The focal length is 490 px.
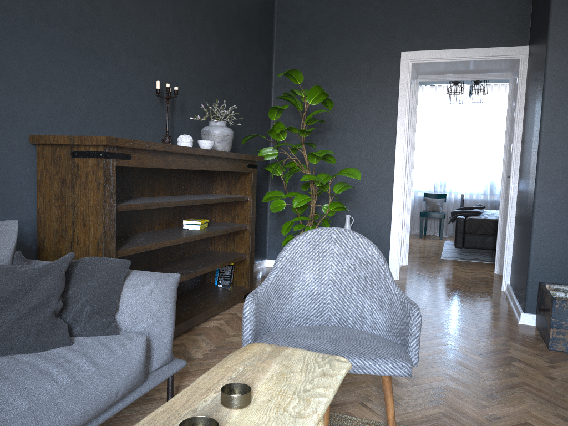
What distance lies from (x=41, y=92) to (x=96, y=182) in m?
0.58

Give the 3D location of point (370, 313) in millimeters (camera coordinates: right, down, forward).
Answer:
(351, 373, 1988)

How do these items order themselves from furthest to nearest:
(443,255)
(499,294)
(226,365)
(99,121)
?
(443,255) > (499,294) > (99,121) > (226,365)

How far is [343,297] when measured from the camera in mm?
2045

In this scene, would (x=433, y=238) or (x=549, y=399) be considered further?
(x=433, y=238)

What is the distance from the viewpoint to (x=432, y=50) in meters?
4.74

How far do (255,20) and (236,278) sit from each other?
255 cm

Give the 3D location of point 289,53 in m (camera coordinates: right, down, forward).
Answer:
(0.06, -1.79, 5.25)

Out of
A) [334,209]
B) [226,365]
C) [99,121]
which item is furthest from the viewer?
[334,209]

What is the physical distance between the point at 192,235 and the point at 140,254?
1.23 ft

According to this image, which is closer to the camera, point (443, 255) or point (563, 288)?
point (563, 288)

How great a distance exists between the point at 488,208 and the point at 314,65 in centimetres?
524

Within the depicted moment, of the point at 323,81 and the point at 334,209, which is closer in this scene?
the point at 334,209

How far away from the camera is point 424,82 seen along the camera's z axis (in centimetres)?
934

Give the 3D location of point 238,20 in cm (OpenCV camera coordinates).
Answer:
(-41, -182, 447)

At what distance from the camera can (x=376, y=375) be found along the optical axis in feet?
8.42

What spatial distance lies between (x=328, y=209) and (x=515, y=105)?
2758mm

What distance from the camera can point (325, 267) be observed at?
206 cm

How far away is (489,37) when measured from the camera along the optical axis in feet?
15.1

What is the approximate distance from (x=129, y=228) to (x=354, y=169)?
5.78 ft

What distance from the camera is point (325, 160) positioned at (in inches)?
171

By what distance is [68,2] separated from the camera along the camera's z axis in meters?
2.56

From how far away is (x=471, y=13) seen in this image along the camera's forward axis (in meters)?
4.64
